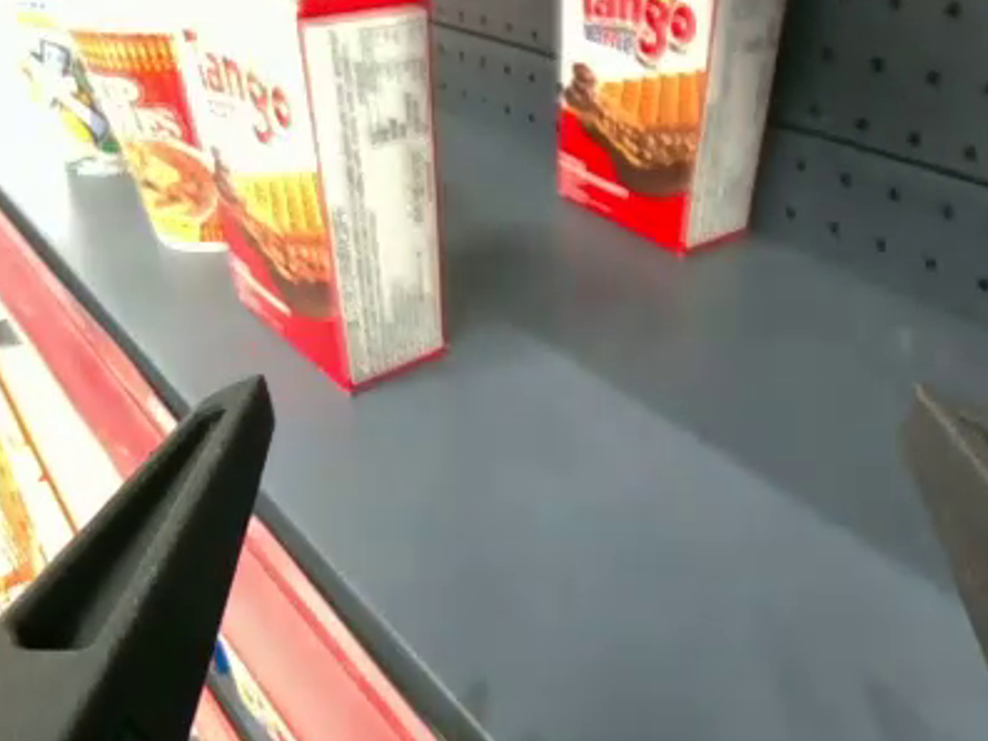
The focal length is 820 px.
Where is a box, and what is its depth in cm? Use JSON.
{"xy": [667, 43], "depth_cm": 33.1}
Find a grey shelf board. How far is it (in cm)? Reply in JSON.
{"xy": [605, 505], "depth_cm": 25.0}
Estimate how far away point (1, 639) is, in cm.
7.6
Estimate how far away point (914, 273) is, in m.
0.348
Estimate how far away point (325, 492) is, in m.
0.256
